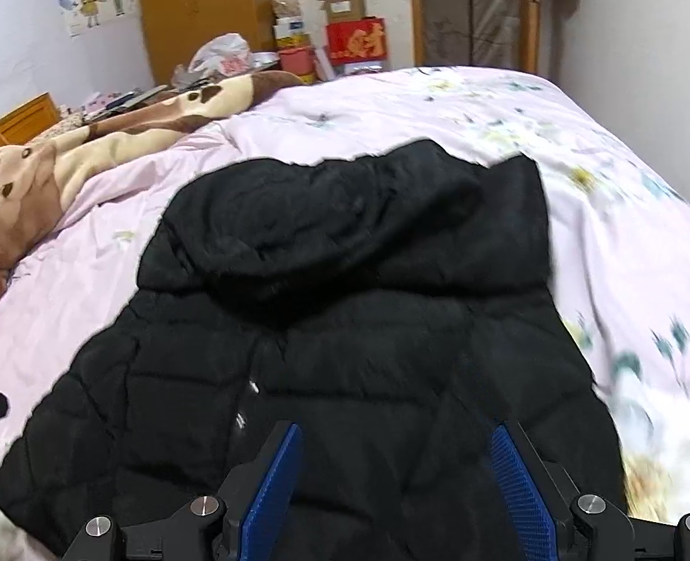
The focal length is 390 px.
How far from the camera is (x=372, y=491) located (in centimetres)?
20.4

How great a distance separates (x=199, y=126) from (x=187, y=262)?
786 mm

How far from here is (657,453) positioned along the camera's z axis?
18.2 centimetres

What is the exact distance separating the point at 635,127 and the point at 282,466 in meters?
1.970

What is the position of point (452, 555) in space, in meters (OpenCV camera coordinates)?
(0.053, 0.143, 0.160)

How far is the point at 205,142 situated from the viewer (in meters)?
0.919

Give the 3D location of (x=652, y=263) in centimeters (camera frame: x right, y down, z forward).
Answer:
(31.1, -2.9, 30.4)

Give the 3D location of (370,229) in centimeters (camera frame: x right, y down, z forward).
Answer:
(2.1, -4.5, 33.9)

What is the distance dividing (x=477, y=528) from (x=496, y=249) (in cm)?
22.9

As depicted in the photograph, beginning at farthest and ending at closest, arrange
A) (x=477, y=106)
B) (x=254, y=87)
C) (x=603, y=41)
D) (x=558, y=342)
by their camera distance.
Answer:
(x=603, y=41)
(x=254, y=87)
(x=477, y=106)
(x=558, y=342)

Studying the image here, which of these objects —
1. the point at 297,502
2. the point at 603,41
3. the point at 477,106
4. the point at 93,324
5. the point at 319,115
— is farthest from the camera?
the point at 603,41

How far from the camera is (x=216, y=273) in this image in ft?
1.126

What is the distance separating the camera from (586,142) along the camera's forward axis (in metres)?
0.503

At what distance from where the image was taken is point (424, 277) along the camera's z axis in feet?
1.060

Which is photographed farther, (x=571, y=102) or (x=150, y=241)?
(x=571, y=102)

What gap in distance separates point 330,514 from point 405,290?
19.7cm

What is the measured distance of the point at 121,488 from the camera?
23.2 centimetres

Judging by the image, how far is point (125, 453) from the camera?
10.10 inches

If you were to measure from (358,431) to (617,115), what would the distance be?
2.047 m

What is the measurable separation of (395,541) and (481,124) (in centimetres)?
71.2

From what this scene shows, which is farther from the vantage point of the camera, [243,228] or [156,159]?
[156,159]

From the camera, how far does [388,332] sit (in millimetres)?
298

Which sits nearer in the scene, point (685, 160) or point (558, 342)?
point (558, 342)
